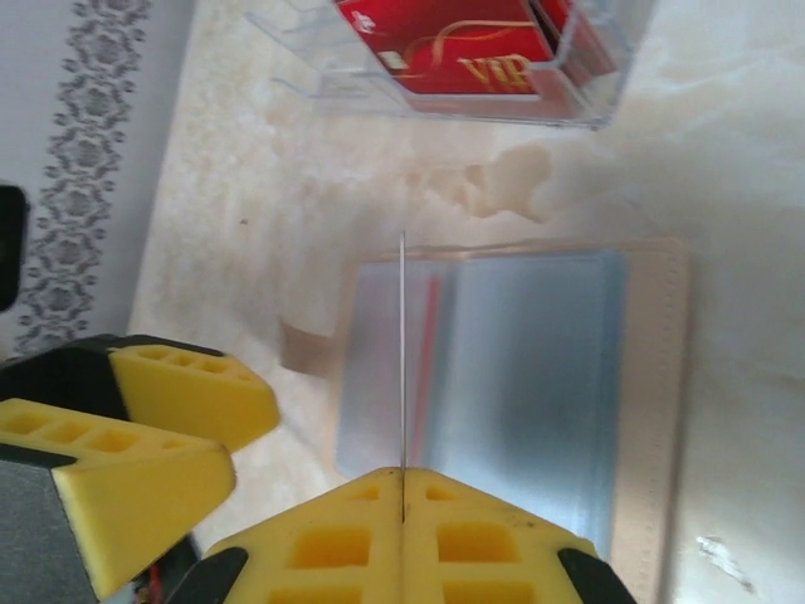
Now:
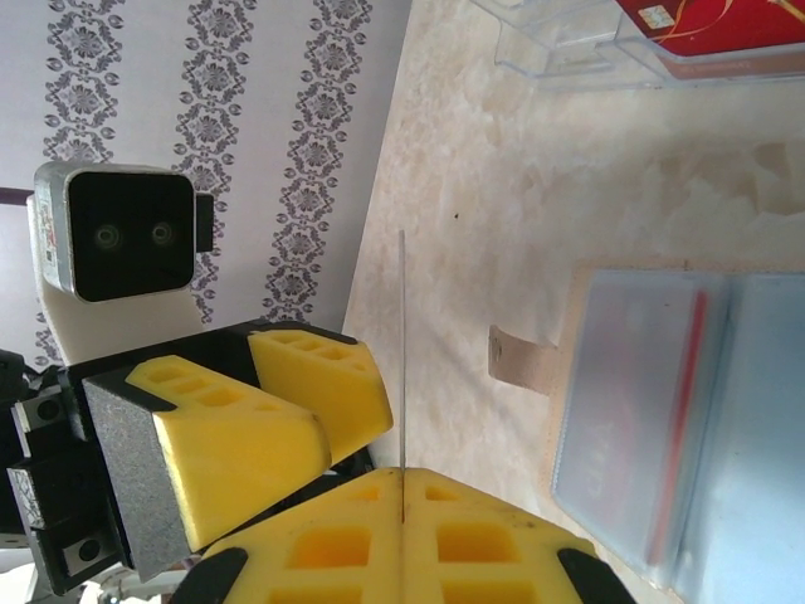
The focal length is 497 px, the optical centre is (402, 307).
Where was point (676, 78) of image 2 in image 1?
[413, 110]
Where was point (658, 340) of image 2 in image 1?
[406, 318]
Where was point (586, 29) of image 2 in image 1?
[351, 61]
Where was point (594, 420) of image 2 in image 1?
[363, 393]
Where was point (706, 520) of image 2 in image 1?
[441, 453]
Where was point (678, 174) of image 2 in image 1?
[418, 186]
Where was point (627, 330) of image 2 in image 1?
[384, 313]
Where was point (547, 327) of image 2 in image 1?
[325, 319]
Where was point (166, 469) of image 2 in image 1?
moved
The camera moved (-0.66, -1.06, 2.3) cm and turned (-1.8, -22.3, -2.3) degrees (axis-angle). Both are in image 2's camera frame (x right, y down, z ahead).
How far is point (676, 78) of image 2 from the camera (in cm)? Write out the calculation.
In image 1: (413, 110)
Lens distortion: small
Without the rotation = (413, 110) rotated by (1.8, 22.3, 2.3) degrees = (630, 77)
Parallax in x = 630 − 676 = -46 px
Pixels from centre = 630 − 402 = 228 px
Depth = (focal length × move right − pixels from centre × move ahead) ÷ parallax = (497 × (-0.66) − 228 × 2.3) ÷ (-46) = (-328.02 − 524.4) ÷ (-46) = -852.42 ÷ (-46) = 18.5 cm
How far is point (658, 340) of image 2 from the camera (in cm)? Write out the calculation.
In image 1: (406, 318)
Lens distortion: small
Without the rotation = (406, 318) rotated by (1.8, 22.3, 2.3) degrees = (610, 307)
Parallax in x = 610 − 658 = -48 px
Pixels from centre = 610 − 402 = 208 px
Depth = (focal length × move right − pixels from centre × move ahead) ÷ parallax = (497 × (-0.66) − 208 × 2.3) ÷ (-48) = (-328.02 − 478.4) ÷ (-48) = -806.42 ÷ (-48) = 16.8 cm
